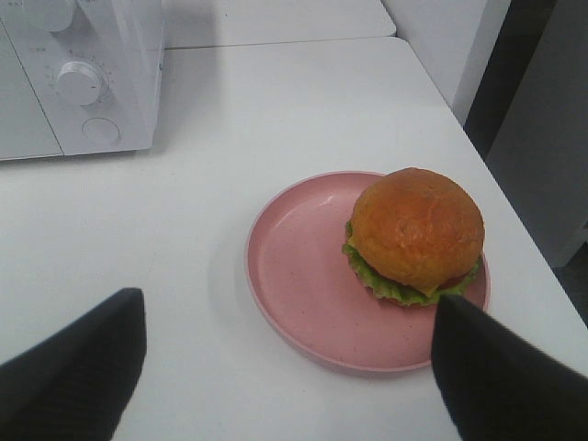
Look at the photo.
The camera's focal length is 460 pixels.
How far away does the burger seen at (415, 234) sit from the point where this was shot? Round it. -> Estimated at 31 centimetres.
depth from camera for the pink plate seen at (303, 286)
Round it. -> It's about 38 centimetres away.
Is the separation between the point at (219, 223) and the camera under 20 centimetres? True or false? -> false
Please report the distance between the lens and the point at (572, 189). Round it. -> About 110 centimetres.
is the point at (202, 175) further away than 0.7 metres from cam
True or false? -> false
